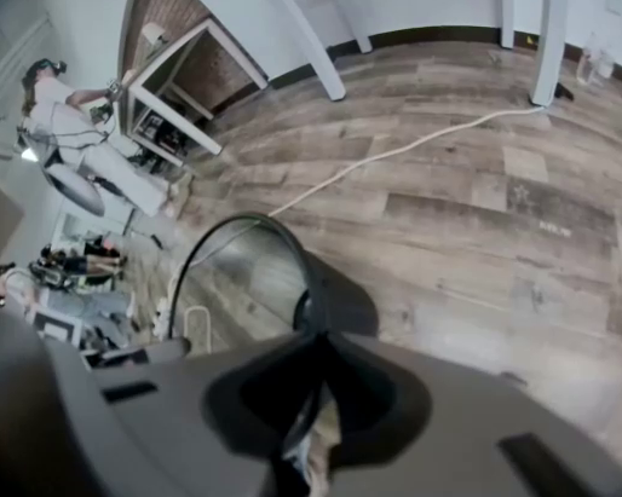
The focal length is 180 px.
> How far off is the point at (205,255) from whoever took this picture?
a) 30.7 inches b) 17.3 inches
a
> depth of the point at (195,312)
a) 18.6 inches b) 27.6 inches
b
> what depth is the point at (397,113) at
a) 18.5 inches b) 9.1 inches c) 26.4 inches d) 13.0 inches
a
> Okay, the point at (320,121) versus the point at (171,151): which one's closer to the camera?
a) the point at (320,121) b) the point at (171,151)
a
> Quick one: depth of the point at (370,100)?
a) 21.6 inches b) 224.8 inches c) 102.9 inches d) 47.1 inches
a
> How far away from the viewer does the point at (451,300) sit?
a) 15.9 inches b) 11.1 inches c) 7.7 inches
b
